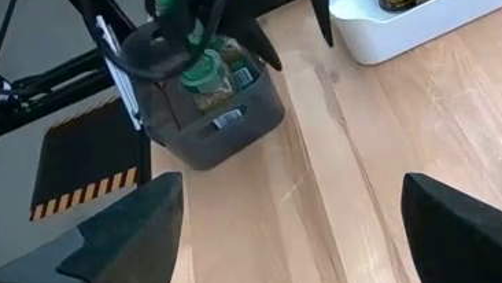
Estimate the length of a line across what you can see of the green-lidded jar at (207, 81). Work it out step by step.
True size: about 4.2 cm
Opposite edges: (193, 92), (227, 67)
Size in pixels = sqrt((227 - 193)^2 + (92 - 67)^2) = 42 px
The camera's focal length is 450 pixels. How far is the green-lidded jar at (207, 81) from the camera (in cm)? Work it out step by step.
Distance = focal length * true size / size in pixels = 450 * 4.2 / 42 = 45.0 cm
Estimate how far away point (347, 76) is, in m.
0.489
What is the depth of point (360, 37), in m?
0.450
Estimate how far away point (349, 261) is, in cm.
37.6
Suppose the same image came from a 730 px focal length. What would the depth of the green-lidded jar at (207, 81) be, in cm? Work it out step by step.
Distance = focal length * true size / size in pixels = 730 * 4.2 / 42 = 73.0 cm
